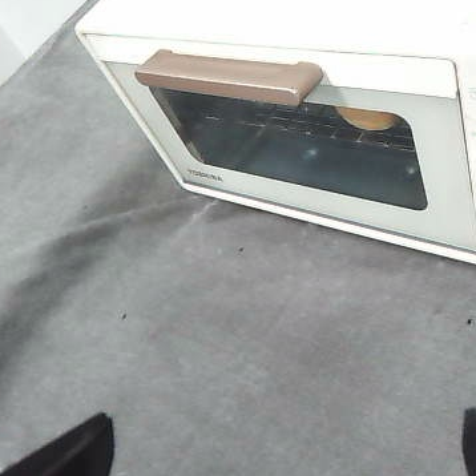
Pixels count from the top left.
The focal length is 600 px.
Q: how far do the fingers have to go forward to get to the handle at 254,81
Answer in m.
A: 0.270 m
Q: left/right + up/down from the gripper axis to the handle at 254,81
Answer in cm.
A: left: 2.0 cm, then up: 5.7 cm
